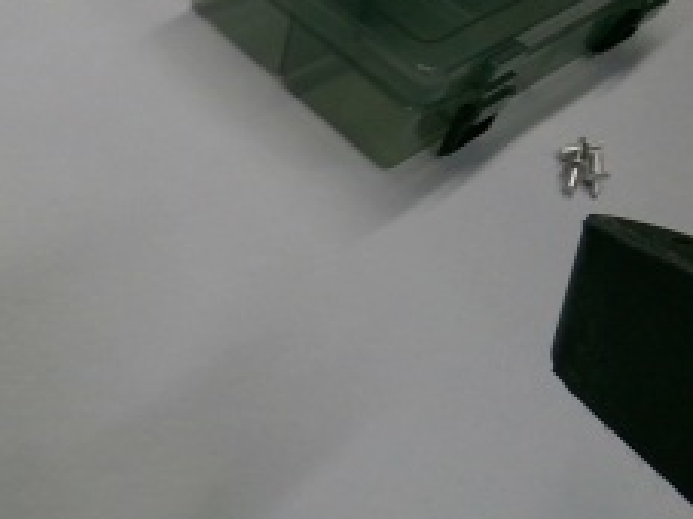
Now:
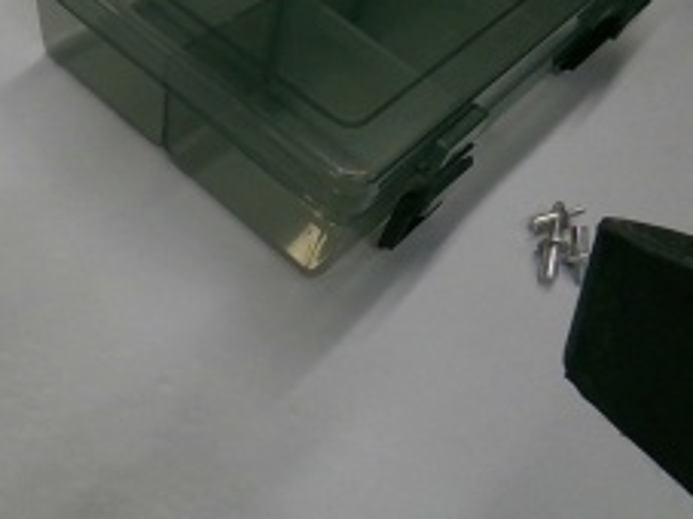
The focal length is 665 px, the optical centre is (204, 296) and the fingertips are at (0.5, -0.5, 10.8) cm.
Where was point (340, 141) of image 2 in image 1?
[419, 51]
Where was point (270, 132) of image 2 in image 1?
[368, 43]
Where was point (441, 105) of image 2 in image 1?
[492, 37]
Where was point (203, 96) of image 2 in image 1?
[320, 20]
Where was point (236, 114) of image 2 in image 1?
[344, 31]
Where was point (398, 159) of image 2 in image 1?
[460, 64]
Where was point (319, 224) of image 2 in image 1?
[398, 116]
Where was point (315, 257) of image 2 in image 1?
[391, 150]
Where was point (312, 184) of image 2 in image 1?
[396, 79]
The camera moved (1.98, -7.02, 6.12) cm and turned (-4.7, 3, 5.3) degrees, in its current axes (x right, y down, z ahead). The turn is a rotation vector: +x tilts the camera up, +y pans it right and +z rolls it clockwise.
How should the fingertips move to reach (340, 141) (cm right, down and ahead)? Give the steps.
Match in image 1: (419, 51)
Lens distortion: small
Without the rotation = (419, 51) rotated by (4.7, -3, -5.3) degrees = (362, -27)
Shift in y = -27 - 141 = -168 px
Pixels from centre = -27 - 296 = -323 px
Depth = (focal length × move down - pixels from centre × move ahead) / shift = (665 × (-7.02) - (-323) × 6.12) / (-168) = (-4668.3 - (-1976.76)) / (-168) = -2691.54 / (-168) = 16.0 cm
Right of the camera = (x - centre x) × depth / focal length = (340 - 204) × 16.0 / 665 = 3.3 cm
Down from the camera = (y - centre y) × depth / focal length = (141 - 296) × 16.0 / 665 = -3.7 cm
From the fingertips = (right, down, depth) - fingertips = (3.3, -3.7, 16.0) - (0.5, -0.5, 10.8) = (2.8, -3.2, 5.2) cm
Between the fingers? no
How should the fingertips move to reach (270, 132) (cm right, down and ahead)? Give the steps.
Match in image 1: (368, 43)
Lens distortion: small
Without the rotation = (368, 43) rotated by (4.7, -3, -5.3) degrees = (310, -31)
Shift in y = -31 - 132 = -163 px
Pixels from centre = -31 - 296 = -327 px
Depth = (focal length × move down - pixels from centre × move ahead) / shift = (665 × (-7.02) - (-327) × 6.12) / (-163) = (-4668.3 - (-2001.24)) / (-163) = -2667.06 / (-163) = 16.4 cm
Right of the camera = (x - centre x) × depth / focal length = (270 - 204) × 16.4 / 665 = 1.6 cm
Down from the camera = (y - centre y) × depth / focal length = (132 - 296) × 16.4 / 665 = -4.0 cm
From the fingertips = (right, down, depth) - fingertips = (1.6, -4.0, 16.4) - (0.5, -0.5, 10.8) = (1.1, -3.5, 5.6) cm
Between the fingers? no
